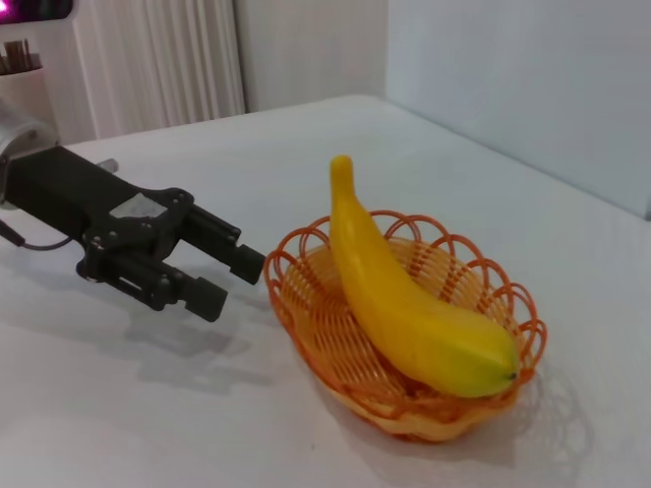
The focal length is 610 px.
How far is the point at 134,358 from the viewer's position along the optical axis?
35.3 cm

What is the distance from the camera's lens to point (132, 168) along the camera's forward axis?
0.61 metres

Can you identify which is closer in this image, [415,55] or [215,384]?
[215,384]

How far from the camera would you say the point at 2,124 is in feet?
1.16

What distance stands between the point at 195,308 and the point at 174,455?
75mm

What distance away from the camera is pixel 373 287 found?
312 mm

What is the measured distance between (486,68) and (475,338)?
410 mm

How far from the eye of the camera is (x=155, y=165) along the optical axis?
0.61 metres

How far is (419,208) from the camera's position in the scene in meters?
0.51

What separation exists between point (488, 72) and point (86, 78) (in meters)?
1.36

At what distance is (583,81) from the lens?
502 mm

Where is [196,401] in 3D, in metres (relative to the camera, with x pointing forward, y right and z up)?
(0.321, -0.070, -0.081)

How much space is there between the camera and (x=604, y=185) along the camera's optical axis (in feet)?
1.66

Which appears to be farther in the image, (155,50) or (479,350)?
(155,50)

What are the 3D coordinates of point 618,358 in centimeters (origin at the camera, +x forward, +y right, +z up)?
(33.9, 15.6, -6.2)

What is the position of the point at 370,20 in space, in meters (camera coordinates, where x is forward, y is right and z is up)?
(1.015, 0.063, 0.368)

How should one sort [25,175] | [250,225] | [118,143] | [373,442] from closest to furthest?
1. [373,442]
2. [25,175]
3. [250,225]
4. [118,143]

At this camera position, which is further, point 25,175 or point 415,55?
point 415,55

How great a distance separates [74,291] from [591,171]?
0.41 metres

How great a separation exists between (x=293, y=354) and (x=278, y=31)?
1185 mm

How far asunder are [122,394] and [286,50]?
1170 mm

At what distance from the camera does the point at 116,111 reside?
1.71 m

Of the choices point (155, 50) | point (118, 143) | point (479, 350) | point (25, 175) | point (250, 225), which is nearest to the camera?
point (479, 350)
